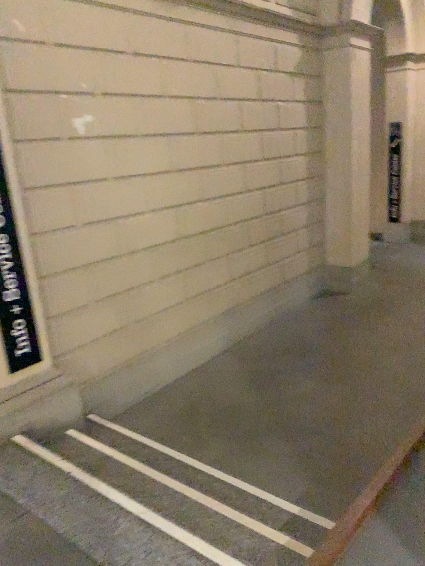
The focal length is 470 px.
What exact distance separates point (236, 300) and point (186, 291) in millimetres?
828

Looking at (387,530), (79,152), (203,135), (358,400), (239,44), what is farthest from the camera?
(239,44)

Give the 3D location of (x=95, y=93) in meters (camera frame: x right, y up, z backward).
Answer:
(-0.79, 1.25, -3.20)

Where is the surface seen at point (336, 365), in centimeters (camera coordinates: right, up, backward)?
(107, -76, -403)

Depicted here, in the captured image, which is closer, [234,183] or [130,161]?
[130,161]

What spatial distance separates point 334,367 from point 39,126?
115 inches

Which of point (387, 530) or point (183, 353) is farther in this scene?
point (183, 353)

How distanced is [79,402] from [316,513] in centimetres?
171

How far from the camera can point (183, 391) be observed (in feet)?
12.6

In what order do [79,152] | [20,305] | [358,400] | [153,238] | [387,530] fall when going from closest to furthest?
[387,530] → [20,305] → [79,152] → [358,400] → [153,238]

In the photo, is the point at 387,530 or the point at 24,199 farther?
the point at 24,199

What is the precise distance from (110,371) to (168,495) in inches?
58.1

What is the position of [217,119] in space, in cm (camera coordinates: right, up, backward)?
(5, 144, -429)

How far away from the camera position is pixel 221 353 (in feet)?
14.6

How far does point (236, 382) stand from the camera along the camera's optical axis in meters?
3.90

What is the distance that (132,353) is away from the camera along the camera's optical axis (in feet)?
12.4

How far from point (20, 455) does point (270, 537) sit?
1.36 metres

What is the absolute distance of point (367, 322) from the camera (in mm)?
4848

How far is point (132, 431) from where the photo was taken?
10.6 ft

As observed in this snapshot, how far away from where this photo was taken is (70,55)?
9.93 feet

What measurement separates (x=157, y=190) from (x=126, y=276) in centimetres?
74

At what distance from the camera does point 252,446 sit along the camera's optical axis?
304 cm

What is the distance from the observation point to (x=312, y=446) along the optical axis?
9.81 feet
